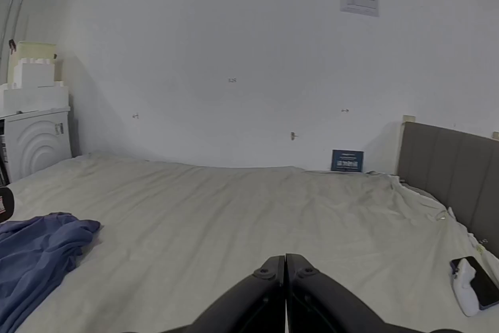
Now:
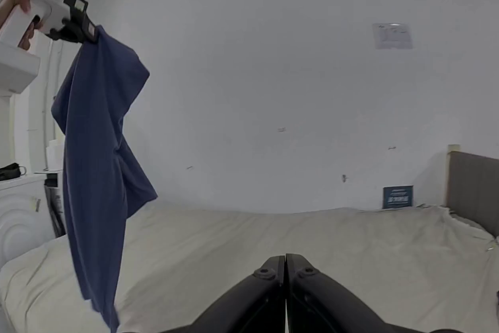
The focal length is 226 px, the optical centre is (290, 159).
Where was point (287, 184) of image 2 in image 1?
[233, 138]
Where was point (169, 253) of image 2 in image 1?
[102, 199]
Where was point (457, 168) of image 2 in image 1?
[410, 139]
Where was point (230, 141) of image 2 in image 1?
[178, 89]
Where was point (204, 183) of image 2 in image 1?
[148, 133]
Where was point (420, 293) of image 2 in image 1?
[364, 253]
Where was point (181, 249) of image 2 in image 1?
[115, 195]
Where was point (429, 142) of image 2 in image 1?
[384, 110]
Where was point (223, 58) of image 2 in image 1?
[183, 4]
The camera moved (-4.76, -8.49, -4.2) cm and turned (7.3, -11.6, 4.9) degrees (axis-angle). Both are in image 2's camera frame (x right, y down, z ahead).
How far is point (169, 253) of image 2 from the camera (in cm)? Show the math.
Match in image 1: (102, 199)
Lens distortion: too large to triangulate
Depth ≈ 75.4 cm
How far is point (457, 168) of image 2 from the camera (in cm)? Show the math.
Match in image 1: (410, 139)
Lens distortion: too large to triangulate
Depth ≈ 91.7 cm
